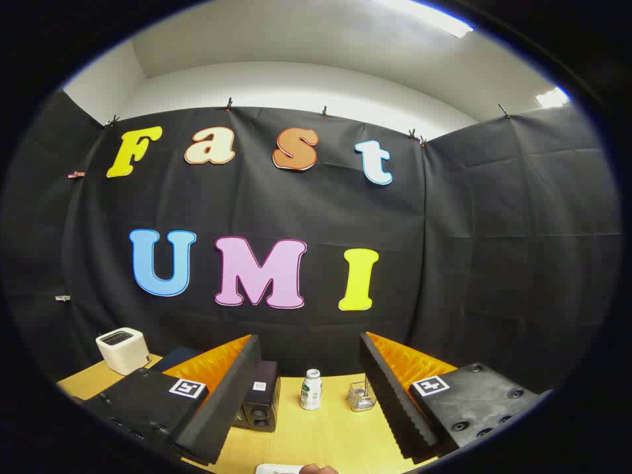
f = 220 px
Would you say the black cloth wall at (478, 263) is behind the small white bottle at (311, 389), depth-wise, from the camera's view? yes
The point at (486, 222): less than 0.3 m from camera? no
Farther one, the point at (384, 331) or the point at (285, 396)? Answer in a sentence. Comparing how far the point at (384, 331) and the point at (285, 396) are from the camera, the farther is the point at (384, 331).
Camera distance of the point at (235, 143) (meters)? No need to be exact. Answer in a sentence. Seen from the camera, the point at (235, 143) lies at a depth of 0.84 m.
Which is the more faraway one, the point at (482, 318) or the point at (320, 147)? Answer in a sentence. Between the point at (482, 318) and the point at (320, 147), the object deeper in the scene is the point at (320, 147).
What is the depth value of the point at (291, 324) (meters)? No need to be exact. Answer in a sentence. In camera coordinates, the point at (291, 324) has a depth of 0.81 m.
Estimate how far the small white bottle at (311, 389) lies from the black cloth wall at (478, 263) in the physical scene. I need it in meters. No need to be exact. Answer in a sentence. The real-world distance between the black cloth wall at (478, 263) and the small white bottle at (311, 389) is approximately 0.84 m.
